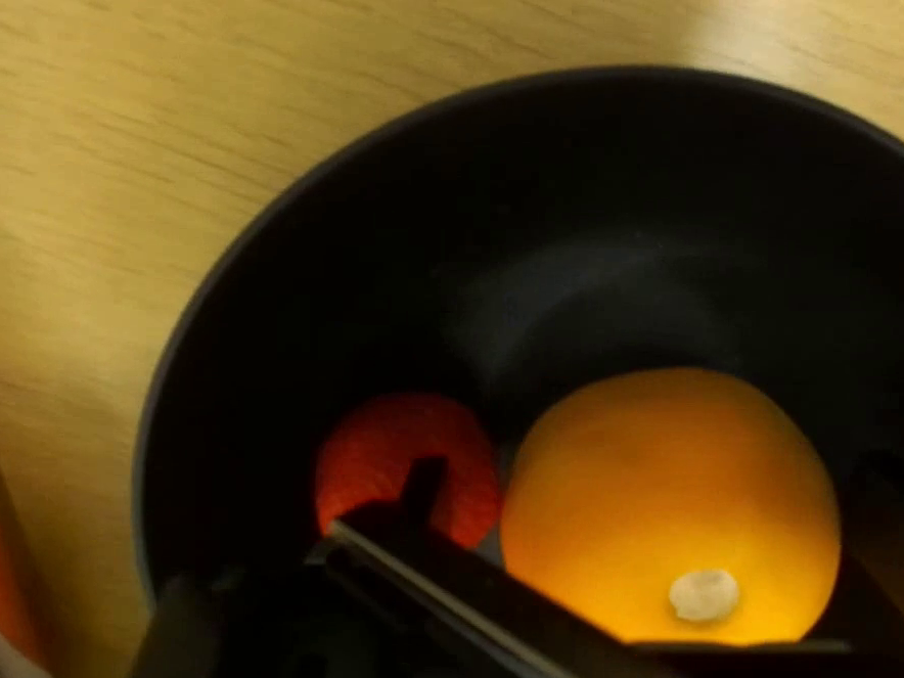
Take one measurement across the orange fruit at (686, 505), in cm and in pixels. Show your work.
Real size ≈ 6.7 cm
Edge pixels: (504, 500), (836, 510)
Apparent size = sqrt((836 - 504)^2 + (510 - 500)^2) = 332 px
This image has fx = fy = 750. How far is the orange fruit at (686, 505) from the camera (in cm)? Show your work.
Distance = focal length * real size / apparent size = 750 * 6.7 / 332 = 15.1 cm
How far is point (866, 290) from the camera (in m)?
0.161
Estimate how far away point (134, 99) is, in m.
0.169
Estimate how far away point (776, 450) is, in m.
0.147
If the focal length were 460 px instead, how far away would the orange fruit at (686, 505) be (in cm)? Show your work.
Distance = focal length * real size / apparent size = 460 * 6.7 / 332 = 9.3 cm
